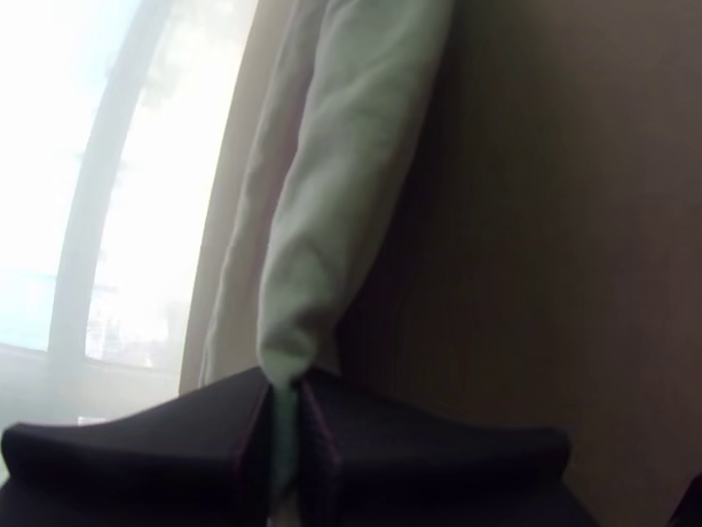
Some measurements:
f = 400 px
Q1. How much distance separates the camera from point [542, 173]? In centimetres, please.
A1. About 11 centimetres from the camera.

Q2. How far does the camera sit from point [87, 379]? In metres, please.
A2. I'd estimate 0.46 metres.

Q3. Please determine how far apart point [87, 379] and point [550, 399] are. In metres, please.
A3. Close to 0.58 metres.

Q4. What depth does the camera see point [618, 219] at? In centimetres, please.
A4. Roughly 9 centimetres from the viewpoint.

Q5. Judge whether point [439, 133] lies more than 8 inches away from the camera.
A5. no

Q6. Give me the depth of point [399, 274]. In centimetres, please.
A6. 15 centimetres, roughly.

